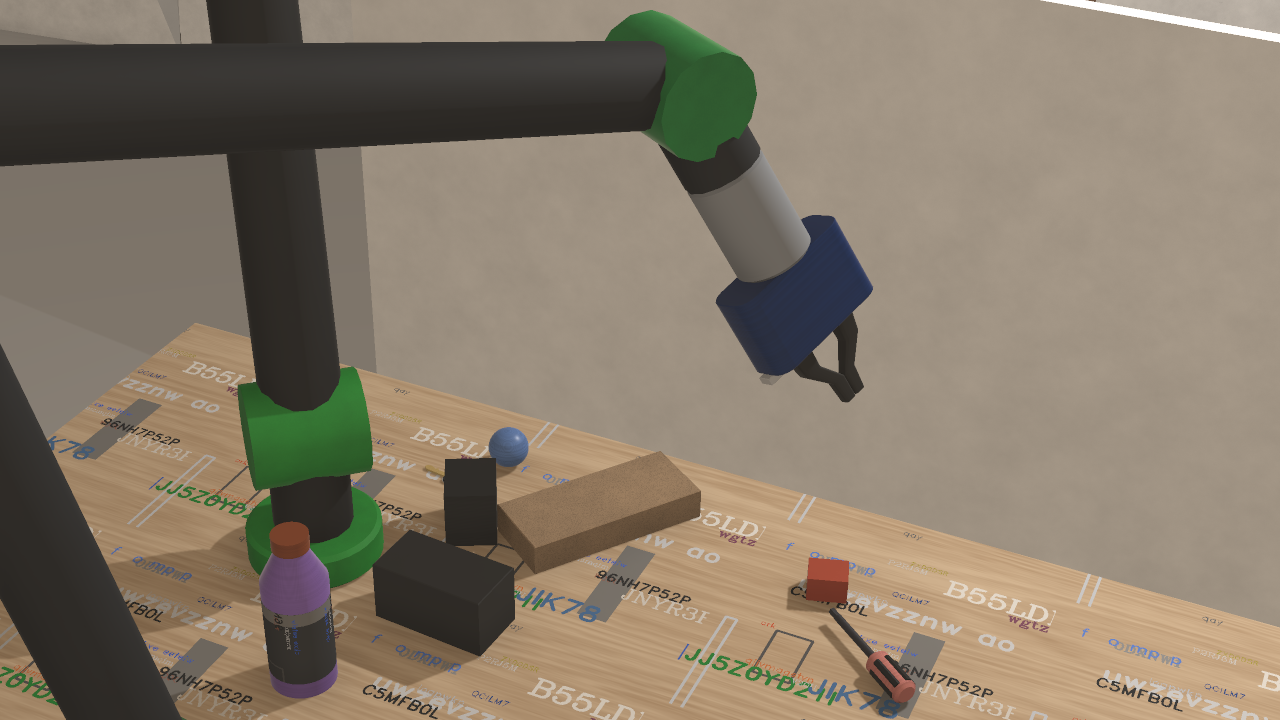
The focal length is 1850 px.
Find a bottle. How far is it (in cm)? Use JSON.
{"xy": [297, 615], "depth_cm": 143.3}
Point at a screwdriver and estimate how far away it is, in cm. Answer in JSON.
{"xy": [881, 666], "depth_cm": 149.3}
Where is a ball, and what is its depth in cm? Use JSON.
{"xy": [508, 447], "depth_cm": 172.4}
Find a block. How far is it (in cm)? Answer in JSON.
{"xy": [827, 580], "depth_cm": 157.9}
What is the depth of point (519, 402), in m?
2.299
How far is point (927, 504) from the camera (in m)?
2.111
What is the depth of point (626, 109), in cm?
119.0
